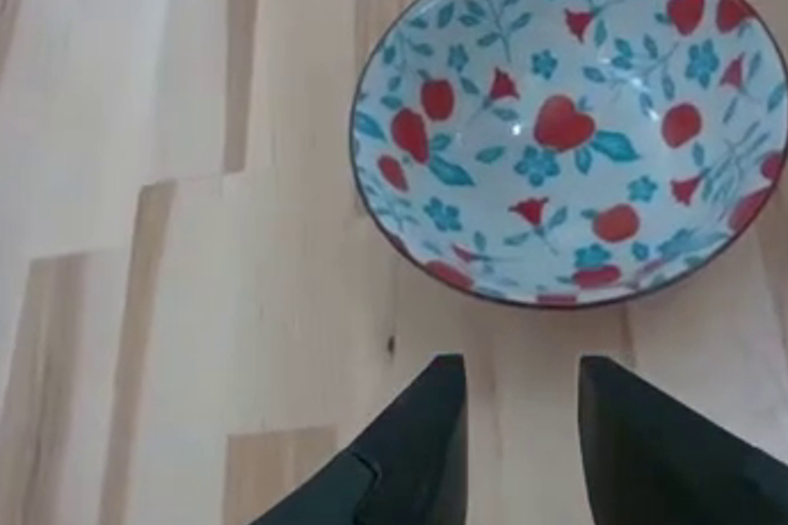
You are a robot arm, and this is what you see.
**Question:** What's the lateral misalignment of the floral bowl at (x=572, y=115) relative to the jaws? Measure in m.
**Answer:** 0.031 m to the right

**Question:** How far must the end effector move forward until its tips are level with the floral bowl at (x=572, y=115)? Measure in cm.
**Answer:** 15.7 cm

